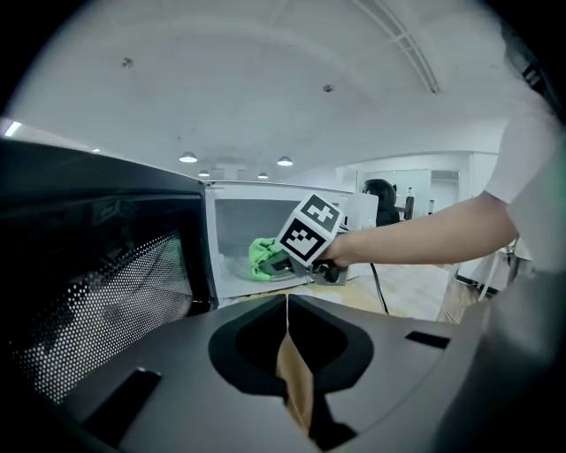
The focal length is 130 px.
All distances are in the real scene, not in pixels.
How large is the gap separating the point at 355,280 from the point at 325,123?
3.859 m

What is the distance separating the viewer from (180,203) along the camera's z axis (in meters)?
0.128

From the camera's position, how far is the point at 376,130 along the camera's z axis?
96.34 inches

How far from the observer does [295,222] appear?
166 millimetres

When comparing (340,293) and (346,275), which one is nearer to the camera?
(346,275)

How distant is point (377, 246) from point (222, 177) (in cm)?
644.2

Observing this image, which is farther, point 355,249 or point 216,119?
point 216,119

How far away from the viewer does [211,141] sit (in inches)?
133.70

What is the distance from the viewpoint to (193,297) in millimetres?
168

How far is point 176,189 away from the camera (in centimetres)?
11.5

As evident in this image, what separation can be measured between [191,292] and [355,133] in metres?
4.240

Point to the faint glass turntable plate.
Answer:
[236,264]

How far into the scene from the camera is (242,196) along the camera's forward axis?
0.779ft

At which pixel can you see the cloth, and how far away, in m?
(263, 257), 0.269 m

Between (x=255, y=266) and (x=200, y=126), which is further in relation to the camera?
(x=200, y=126)

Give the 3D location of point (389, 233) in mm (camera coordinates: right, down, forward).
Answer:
(156, 9, 169)

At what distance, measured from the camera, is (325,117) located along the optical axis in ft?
8.709

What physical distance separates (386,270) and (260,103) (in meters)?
3.617

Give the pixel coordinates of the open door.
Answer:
(96, 291)

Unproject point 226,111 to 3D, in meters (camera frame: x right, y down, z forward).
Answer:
(-1.362, -2.740, 2.441)
